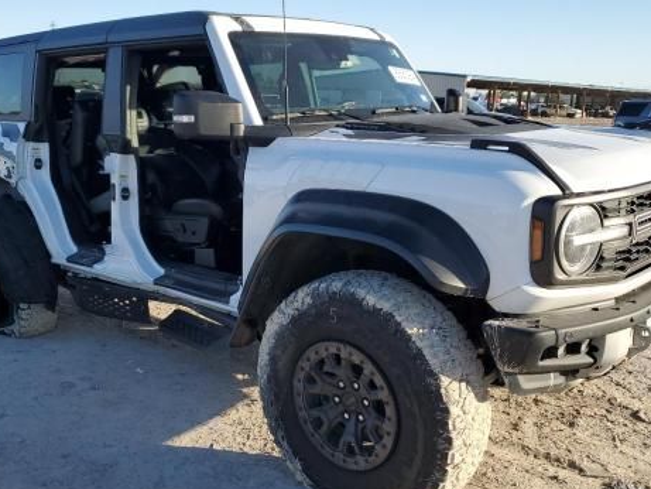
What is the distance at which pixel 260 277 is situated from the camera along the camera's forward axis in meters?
3.46

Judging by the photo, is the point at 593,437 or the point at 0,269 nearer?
the point at 593,437

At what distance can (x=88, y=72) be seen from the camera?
5376mm

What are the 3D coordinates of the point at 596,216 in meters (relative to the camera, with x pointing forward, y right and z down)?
(2.88, 1.04, -0.11)

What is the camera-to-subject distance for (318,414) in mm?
3214

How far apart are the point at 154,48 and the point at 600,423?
336cm

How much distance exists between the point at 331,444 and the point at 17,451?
1675 mm

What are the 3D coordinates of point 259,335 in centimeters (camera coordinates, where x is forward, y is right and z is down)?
(385, -35, 48)

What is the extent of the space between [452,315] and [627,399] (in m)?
1.98

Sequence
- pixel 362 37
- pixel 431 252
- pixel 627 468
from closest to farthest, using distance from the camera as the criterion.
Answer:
pixel 431 252
pixel 627 468
pixel 362 37

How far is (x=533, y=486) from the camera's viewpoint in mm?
3422

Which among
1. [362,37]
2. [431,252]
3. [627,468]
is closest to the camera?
[431,252]

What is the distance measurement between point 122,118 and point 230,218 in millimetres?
925

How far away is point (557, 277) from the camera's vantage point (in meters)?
2.76

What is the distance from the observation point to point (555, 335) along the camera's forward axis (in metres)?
2.72

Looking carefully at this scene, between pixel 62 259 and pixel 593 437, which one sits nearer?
pixel 593 437

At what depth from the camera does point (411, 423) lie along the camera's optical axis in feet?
9.43

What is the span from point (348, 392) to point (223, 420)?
126 centimetres

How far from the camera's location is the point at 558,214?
2709 millimetres

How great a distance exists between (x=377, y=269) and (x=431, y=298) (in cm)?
46

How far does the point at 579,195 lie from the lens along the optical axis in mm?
2790

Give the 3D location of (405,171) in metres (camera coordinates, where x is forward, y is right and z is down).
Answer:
(3.03, 0.33, -0.30)
